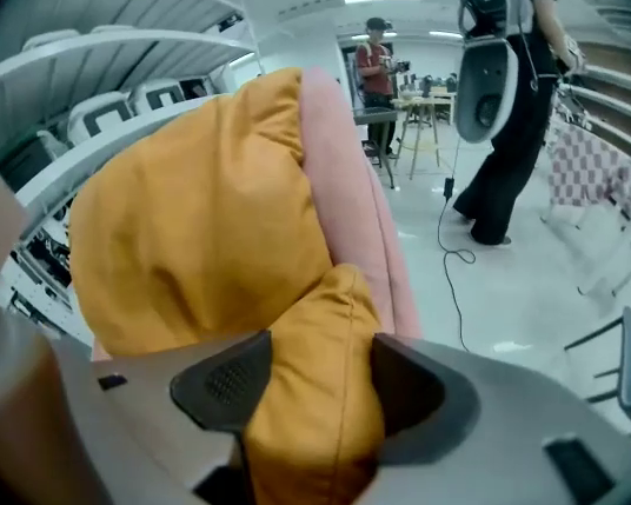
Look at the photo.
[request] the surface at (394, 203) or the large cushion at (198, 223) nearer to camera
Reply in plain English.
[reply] The large cushion at (198, 223) is closer to the camera.
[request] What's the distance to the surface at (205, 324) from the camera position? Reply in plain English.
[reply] That's 16.8 centimetres.
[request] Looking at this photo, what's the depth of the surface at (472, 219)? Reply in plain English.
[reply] That's 106.6 centimetres.
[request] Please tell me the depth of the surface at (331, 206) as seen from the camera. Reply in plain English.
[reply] Around 17.7 centimetres.
